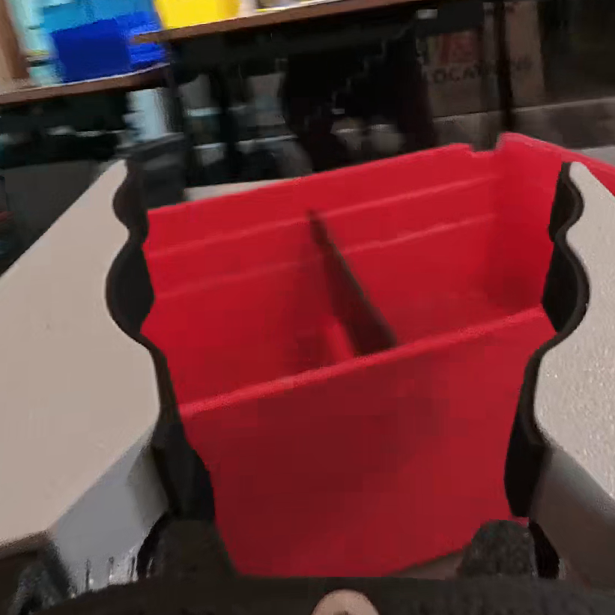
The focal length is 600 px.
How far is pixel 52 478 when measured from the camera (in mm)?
72

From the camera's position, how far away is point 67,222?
111 mm

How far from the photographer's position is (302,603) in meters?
0.057

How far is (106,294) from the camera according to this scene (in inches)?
3.75

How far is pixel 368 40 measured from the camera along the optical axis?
1641 millimetres

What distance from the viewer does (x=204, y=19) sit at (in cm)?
198.6
